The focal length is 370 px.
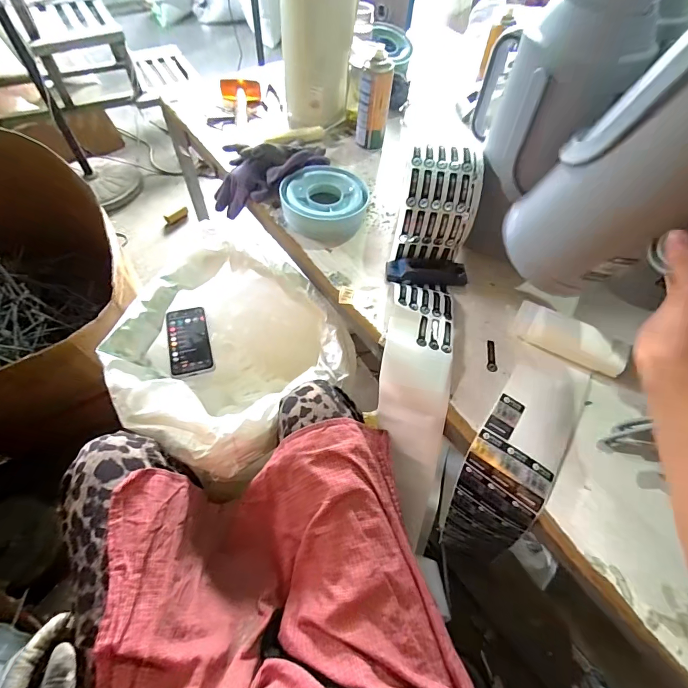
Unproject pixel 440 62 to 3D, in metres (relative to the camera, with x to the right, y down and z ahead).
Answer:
(0.293, -0.855, 1.119)

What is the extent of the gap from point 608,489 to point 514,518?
4.48 inches

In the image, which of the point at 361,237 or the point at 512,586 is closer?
the point at 361,237

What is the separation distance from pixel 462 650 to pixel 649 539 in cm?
53.4

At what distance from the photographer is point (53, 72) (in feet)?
4.672

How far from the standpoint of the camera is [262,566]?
1.773ft

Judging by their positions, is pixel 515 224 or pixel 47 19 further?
pixel 47 19

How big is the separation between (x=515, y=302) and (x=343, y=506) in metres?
0.411

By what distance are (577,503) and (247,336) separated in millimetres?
584

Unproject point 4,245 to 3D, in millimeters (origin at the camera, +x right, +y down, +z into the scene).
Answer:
(-841, -243, 915)

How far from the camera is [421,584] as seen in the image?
0.446 meters

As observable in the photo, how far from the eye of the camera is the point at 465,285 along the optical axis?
0.614 m

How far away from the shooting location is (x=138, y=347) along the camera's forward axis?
0.588 metres

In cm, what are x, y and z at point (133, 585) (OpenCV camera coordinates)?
(-22.7, 26.0, 39.8)

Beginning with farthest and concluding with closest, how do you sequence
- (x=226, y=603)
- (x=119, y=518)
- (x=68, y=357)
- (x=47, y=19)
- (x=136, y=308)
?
(x=47, y=19), (x=68, y=357), (x=136, y=308), (x=226, y=603), (x=119, y=518)

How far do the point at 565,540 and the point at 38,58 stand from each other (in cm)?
205.3

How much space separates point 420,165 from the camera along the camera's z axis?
0.543 metres

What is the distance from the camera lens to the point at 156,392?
541 millimetres

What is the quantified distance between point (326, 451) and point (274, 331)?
329 millimetres

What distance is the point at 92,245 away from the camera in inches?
42.75

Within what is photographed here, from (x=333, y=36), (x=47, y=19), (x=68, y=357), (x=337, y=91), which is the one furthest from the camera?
(x=47, y=19)

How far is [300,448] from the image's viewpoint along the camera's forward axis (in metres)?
0.484

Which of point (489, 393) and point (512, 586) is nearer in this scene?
point (489, 393)
